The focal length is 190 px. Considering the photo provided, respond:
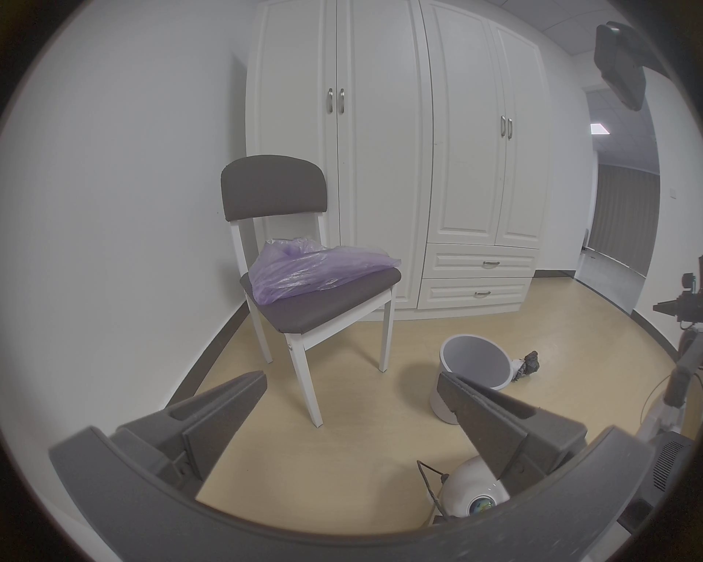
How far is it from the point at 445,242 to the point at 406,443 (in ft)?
2.709

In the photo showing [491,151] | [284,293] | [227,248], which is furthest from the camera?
[227,248]

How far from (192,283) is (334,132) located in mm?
849

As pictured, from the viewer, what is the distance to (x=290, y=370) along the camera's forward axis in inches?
28.64

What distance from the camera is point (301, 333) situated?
0.356m

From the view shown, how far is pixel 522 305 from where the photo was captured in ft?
3.582

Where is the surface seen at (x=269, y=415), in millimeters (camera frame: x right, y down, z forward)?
(-283, 463, 539)

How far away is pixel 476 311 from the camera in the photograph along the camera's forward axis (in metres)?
1.015

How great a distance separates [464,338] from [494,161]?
81.4cm

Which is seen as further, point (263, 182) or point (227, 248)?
point (227, 248)

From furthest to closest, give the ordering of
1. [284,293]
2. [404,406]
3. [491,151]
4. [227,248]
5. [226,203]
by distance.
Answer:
[227,248] > [491,151] > [404,406] > [226,203] > [284,293]

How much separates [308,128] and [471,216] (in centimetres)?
81.8

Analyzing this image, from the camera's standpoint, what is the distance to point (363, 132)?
2.085ft

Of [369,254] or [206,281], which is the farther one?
[206,281]

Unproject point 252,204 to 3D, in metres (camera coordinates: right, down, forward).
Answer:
(-0.304, -0.238, 0.521)

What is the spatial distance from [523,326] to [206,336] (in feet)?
5.623

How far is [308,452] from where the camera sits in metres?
0.433

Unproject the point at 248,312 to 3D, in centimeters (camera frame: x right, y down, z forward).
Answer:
(-65.1, 19.8, 110.2)

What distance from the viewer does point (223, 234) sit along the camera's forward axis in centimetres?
86.2

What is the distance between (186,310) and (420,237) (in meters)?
1.051

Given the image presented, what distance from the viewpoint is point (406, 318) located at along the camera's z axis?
1031 millimetres

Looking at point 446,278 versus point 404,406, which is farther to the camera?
point 446,278

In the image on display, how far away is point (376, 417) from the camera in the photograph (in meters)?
0.541
